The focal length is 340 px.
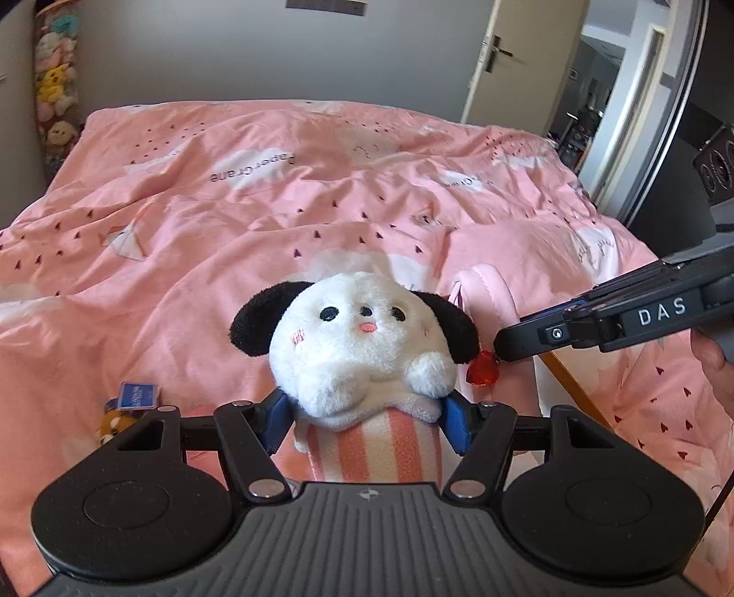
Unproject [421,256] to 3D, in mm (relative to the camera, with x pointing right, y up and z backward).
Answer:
(81, 79, -521)

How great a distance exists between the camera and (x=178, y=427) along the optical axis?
0.254ft

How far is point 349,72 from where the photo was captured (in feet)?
5.25

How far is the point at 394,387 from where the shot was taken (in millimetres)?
120

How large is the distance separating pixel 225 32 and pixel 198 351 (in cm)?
179.6

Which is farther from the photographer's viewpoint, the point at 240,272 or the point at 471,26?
the point at 471,26

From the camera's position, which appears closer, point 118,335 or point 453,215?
point 118,335

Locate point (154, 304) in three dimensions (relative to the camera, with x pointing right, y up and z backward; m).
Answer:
(-0.265, 0.004, -0.368)

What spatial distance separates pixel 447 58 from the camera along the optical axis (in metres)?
1.61

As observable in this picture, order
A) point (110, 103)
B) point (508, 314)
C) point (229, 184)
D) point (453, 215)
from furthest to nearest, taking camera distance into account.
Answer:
1. point (110, 103)
2. point (453, 215)
3. point (229, 184)
4. point (508, 314)

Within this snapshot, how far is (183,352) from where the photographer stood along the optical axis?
32.3 cm

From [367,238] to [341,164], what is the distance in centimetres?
31.0

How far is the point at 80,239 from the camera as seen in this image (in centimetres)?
37.8

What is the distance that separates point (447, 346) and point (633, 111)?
136.73 inches

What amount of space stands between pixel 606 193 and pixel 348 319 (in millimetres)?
2326

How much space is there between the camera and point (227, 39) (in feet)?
4.13

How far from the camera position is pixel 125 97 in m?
1.24

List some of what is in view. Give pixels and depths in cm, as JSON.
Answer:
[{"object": "blue tag", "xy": [138, 395], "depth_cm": 26.3}, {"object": "pink bed cover", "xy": [230, 221], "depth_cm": 50.8}]
